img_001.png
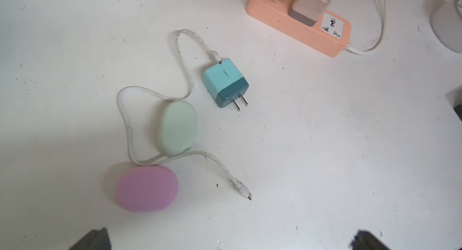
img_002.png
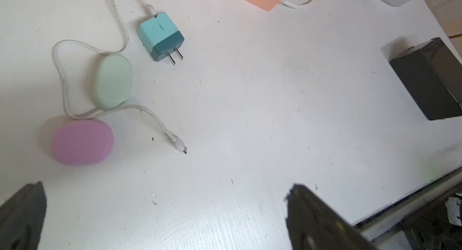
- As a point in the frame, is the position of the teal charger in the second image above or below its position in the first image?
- Above
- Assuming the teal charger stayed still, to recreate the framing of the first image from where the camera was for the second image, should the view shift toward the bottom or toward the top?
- Toward the top
